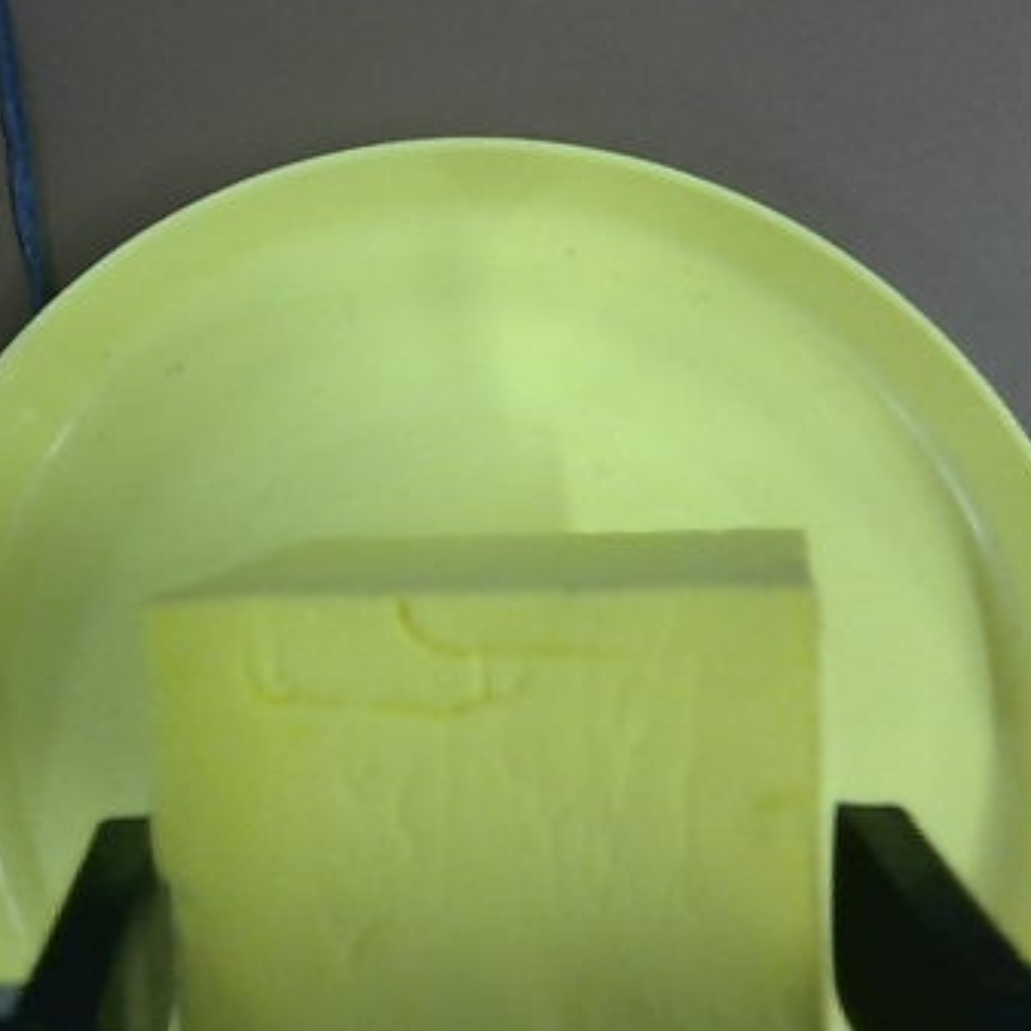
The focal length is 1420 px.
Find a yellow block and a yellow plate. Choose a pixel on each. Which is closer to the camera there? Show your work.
Yellow block: pixel (487, 803), depth ~ 13.9 cm
Yellow plate: pixel (16, 539), depth ~ 24.5 cm
Comparison: 13.9 < 24.5
Closer: yellow block
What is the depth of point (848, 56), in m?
0.240
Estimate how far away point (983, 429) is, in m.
0.225
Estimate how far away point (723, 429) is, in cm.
23.3
